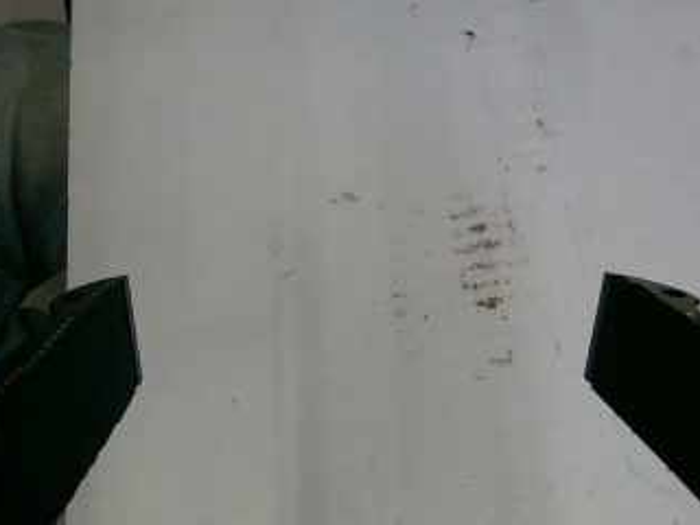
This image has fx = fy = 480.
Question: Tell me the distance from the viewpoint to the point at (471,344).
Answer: 28.0 centimeters

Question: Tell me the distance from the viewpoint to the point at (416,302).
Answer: 28.0 centimeters

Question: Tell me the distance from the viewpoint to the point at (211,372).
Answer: 25.4 centimeters

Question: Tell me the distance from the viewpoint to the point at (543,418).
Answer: 27.7 centimeters

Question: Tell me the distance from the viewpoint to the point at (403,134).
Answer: 30.1 centimeters

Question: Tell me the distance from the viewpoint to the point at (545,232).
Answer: 30.2 centimeters

